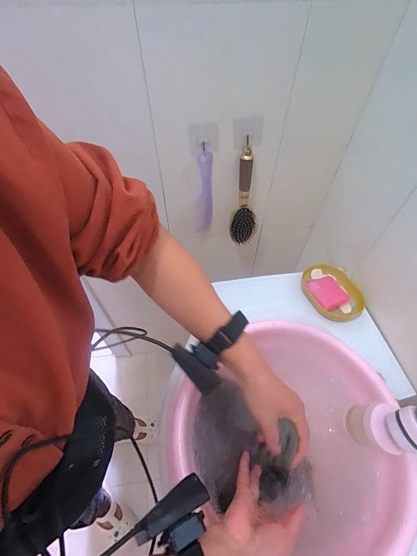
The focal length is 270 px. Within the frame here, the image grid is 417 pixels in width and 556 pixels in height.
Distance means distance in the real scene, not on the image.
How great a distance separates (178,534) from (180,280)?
0.791 ft

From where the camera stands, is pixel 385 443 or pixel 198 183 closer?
pixel 385 443

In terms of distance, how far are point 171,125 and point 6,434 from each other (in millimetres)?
524

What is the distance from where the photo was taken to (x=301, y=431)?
1.127 ft

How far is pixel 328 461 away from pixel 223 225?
0.54 m

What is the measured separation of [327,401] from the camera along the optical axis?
0.46m

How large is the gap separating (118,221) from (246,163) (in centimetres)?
37.5

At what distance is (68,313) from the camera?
25.0 centimetres

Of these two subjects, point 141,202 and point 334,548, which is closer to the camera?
point 141,202

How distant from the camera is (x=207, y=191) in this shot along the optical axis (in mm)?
593

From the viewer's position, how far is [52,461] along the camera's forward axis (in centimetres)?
30.6

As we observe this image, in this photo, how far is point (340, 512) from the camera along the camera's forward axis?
370 millimetres

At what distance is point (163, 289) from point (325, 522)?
38.7 centimetres

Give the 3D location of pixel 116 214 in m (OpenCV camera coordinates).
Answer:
(-0.088, -0.060, 0.255)

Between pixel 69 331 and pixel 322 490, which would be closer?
pixel 69 331

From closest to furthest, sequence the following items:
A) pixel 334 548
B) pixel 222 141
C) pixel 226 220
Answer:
pixel 334 548
pixel 222 141
pixel 226 220

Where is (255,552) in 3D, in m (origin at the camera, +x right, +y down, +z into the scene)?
(0.045, 0.265, 0.258)

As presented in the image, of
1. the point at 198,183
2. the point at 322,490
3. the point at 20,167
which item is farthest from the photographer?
the point at 198,183

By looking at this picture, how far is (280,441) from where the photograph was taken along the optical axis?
0.34m

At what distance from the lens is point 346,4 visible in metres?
0.42

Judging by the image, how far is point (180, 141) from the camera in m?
0.53

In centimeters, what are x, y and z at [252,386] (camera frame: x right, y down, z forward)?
(5.4, 13.3, 32.7)

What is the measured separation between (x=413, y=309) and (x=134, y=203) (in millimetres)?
527
